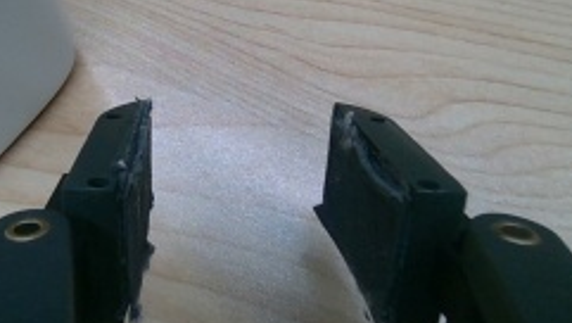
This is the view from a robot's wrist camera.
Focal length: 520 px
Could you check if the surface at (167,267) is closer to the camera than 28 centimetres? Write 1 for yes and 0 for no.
1
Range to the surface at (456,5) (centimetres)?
15.6 centimetres
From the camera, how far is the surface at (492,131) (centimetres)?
13.8 centimetres
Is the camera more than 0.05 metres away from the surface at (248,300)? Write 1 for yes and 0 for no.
1
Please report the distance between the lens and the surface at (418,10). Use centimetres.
15.5 centimetres
